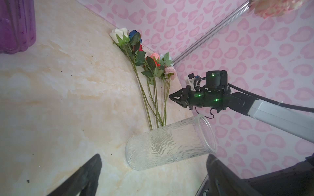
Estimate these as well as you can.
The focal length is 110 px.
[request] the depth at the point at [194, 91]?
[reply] ~0.45 meters
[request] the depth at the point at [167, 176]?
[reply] ~0.35 meters
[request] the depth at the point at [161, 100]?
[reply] ~0.52 meters
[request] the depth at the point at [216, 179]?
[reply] ~0.08 meters
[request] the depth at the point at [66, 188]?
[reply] ~0.06 meters
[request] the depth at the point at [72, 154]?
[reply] ~0.20 meters
